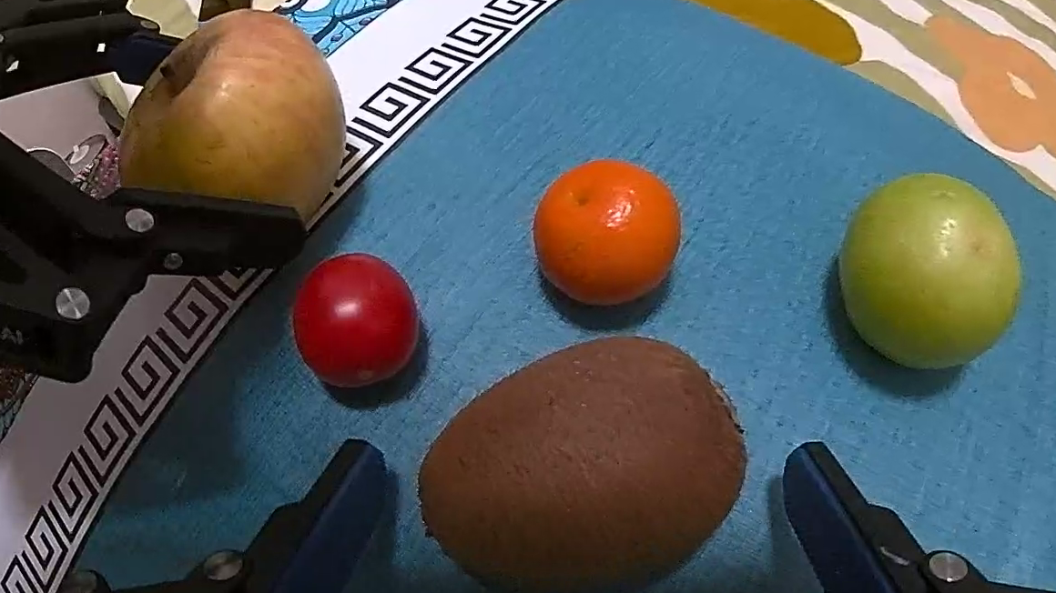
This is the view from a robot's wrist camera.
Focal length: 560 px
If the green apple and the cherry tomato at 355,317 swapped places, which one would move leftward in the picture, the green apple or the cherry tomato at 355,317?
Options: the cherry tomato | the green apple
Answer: the green apple
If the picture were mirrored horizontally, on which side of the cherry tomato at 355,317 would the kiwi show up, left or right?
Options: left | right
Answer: left
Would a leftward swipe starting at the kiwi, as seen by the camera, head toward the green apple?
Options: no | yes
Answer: no
